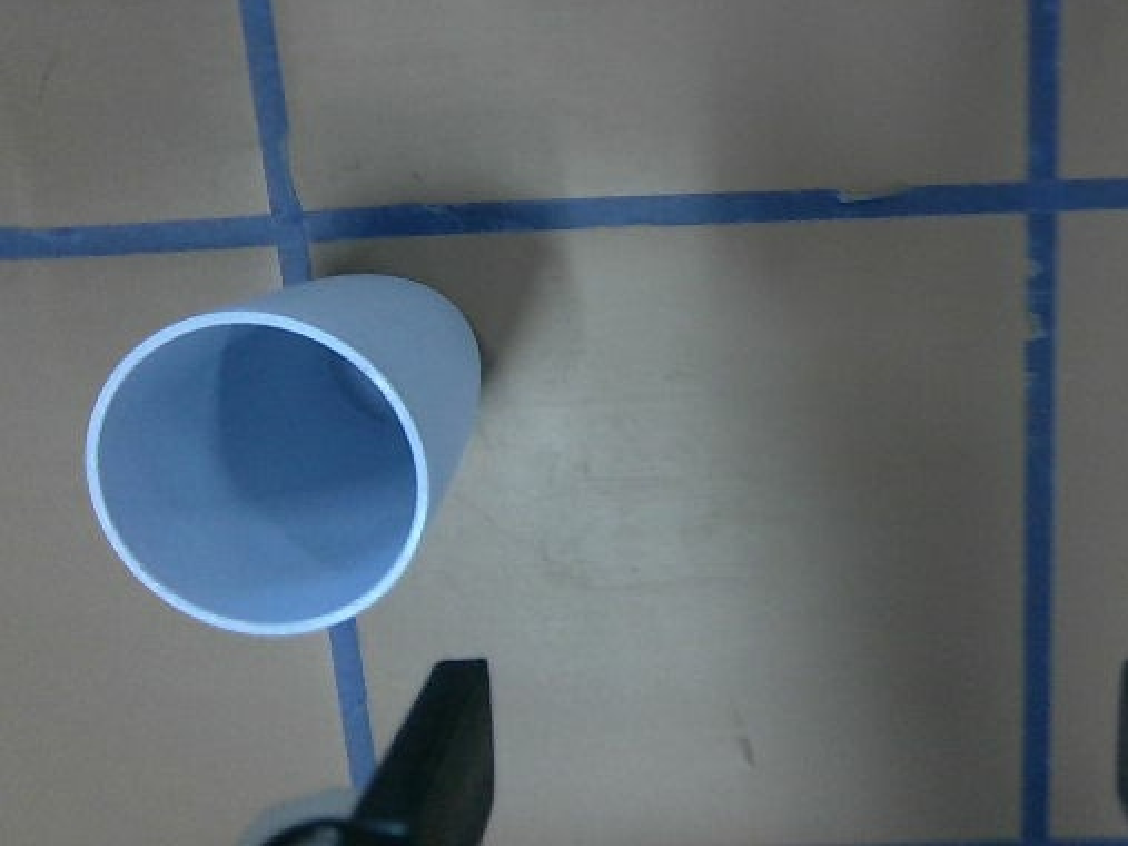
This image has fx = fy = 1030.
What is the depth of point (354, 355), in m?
0.234
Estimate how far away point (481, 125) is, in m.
0.320
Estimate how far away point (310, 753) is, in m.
0.370
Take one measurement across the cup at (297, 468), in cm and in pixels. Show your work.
Physical span ≈ 7.7 cm
Opposite edges: (248, 304), (343, 620)
Span in the image = √((343 − 248)² + (620 − 304)²) = 330 px
